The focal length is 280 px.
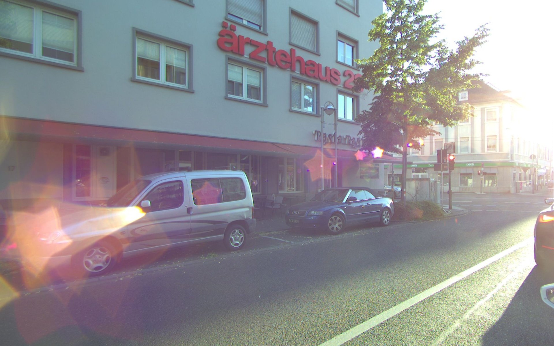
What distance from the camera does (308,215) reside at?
8.15m

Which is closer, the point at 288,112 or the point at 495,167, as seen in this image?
the point at 288,112

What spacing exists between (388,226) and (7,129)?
1039cm

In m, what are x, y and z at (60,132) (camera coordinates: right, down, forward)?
(-5.19, -0.98, 6.75)

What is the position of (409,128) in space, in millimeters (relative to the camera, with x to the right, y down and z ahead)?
(6376, -2175, 13862)

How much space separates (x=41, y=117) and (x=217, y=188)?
5.66m

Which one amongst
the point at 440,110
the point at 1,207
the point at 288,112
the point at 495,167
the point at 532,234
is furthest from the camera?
the point at 495,167

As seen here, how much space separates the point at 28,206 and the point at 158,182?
16.0ft

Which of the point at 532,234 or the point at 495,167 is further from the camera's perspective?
the point at 495,167

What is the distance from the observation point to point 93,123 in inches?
331

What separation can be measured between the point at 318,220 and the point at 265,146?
4.11 metres

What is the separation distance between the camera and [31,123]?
722 cm

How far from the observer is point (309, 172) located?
14.2m

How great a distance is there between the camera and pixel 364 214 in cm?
924

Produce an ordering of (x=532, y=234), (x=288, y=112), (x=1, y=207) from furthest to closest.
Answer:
(x=288, y=112)
(x=1, y=207)
(x=532, y=234)

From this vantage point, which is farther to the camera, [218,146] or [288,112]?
[288,112]

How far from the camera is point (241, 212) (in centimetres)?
652

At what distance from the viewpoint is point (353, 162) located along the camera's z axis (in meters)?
16.5

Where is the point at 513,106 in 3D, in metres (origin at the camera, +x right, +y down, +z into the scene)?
(31.22, -8.73, 37.82)

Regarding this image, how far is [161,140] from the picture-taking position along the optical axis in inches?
317

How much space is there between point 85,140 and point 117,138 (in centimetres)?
69

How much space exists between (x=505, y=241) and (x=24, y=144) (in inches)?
488

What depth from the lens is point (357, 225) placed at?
973 cm
